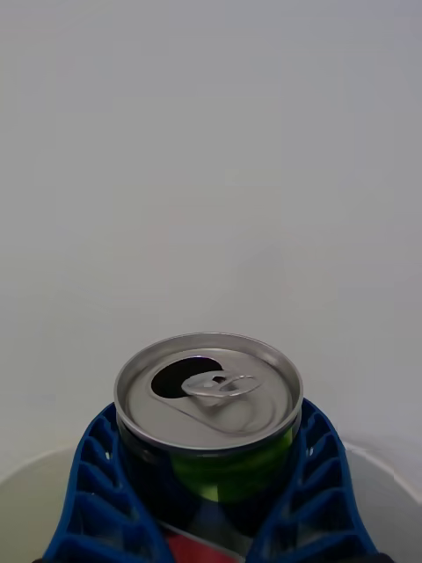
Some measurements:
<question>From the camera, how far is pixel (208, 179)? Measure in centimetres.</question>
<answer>Depth: 28.7 cm.</answer>
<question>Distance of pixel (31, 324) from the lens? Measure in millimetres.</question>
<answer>328 mm from the camera.</answer>
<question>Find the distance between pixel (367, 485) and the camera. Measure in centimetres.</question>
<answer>Roughly 31.9 cm from the viewpoint.</answer>
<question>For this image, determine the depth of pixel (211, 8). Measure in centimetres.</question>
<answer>Roughly 25.6 cm.</answer>
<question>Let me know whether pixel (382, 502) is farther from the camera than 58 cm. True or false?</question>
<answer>False</answer>
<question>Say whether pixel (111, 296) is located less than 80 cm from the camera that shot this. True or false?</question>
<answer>True</answer>
